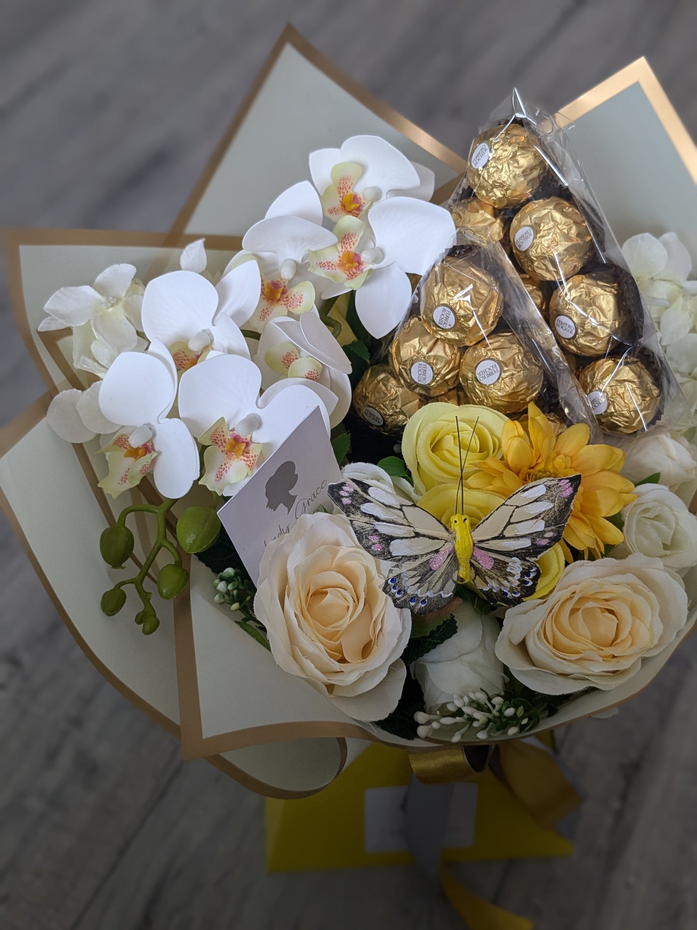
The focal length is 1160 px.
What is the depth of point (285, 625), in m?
0.439
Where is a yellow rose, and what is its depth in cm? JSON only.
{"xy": [594, 625], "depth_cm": 45.0}
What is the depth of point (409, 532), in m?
0.428
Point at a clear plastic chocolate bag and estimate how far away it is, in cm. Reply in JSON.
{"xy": [568, 266], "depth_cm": 50.4}
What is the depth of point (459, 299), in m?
0.489
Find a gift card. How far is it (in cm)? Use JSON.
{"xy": [281, 491], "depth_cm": 45.7}
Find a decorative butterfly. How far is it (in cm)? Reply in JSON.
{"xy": [459, 545], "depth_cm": 43.1}
